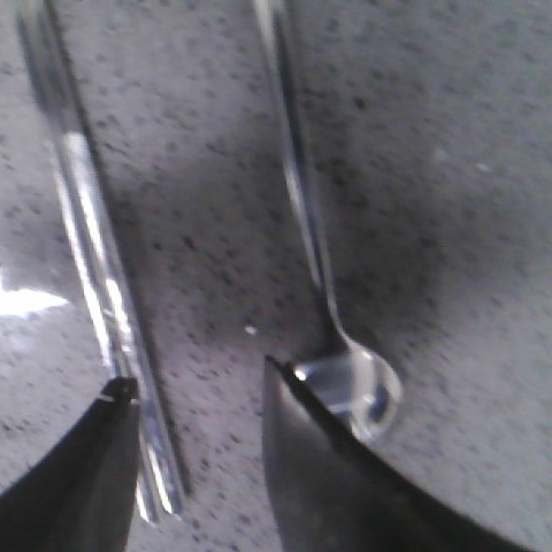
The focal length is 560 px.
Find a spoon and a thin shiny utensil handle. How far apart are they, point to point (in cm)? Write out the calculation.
Spoon: pixel (351, 378), depth ≈ 16.5 cm
Thin shiny utensil handle: pixel (87, 223), depth ≈ 15.5 cm
Gap across the image ≈ 8.7 cm
Depth gap = 16.5 − 15.5 = 1.0 cm
Total distance = √(gap across the image² + depth gap²) = √(8.7² + 1.0²) = 8.8 cm
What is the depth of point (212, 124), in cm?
15.3
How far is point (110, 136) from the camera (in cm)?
15.1
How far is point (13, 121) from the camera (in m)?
0.148
